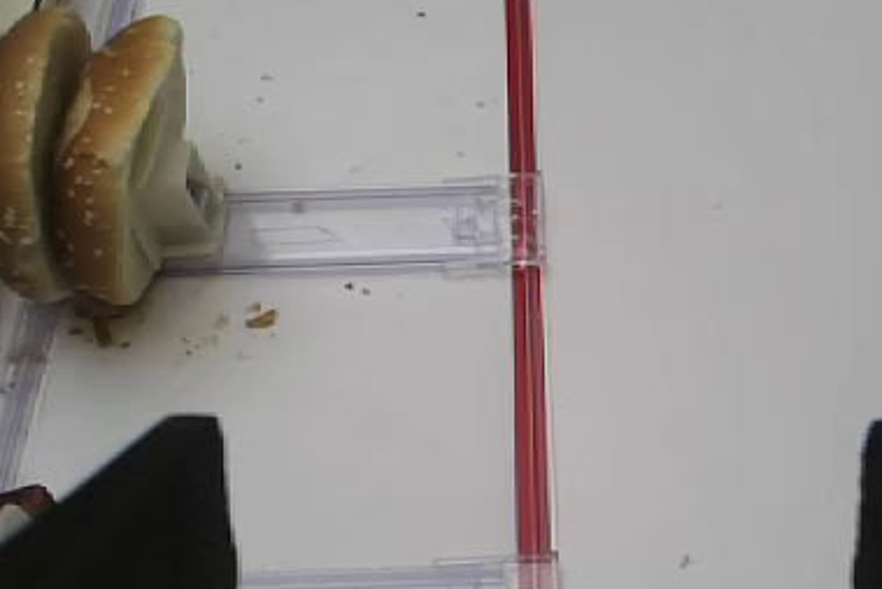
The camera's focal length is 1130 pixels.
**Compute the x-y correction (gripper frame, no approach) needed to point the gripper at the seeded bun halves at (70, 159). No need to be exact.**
The sideways and vertical offset from the gripper's axis to the seeded bun halves at (70, 159) is 13 cm left and 4 cm down.

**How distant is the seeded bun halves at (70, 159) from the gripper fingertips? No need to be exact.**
The seeded bun halves at (70, 159) are 25 cm away.

